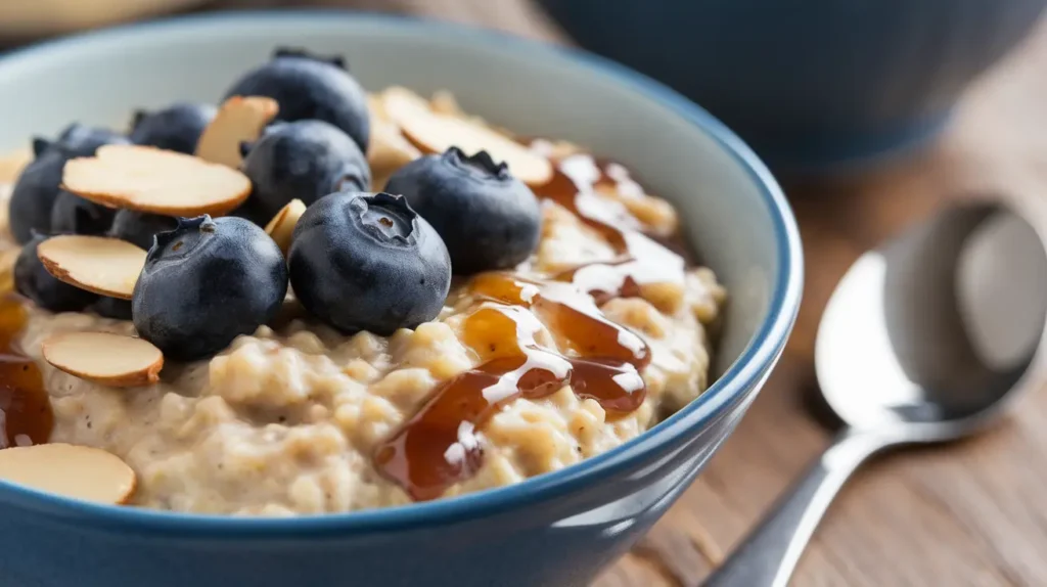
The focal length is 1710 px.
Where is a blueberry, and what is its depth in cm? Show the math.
Pixel: (367, 263)
Endpoints: (294, 237), (445, 291)
Apparent size = √((445 - 294)² + (291 - 237)²) = 160 px
Real size ≈ 1.6 cm
Distance from the camera = focal length · real size / apparent size = 1710 · 1.6 / 160 = 17.1 cm
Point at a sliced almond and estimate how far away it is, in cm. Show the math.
Pixel: (156, 182)
Endpoints: (63, 172), (251, 190)
Apparent size = √((251 - 63)² + (190 - 172)²) = 189 px
Real size ≈ 2.0 cm
Distance from the camera = focal length · real size / apparent size = 1710 · 2.0 / 189 = 18.1 cm
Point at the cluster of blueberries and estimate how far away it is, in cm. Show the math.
Pixel: (328, 241)
Endpoints: (13, 233), (537, 209)
Apparent size = √((537 - 13)² + (233 - 209)²) = 525 px
Real size ≈ 5.6 cm
Distance from the camera = focal length · real size / apparent size = 1710 · 5.6 / 525 = 18.2 cm
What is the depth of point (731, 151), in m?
0.204
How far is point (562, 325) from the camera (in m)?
0.179
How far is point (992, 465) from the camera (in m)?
0.213
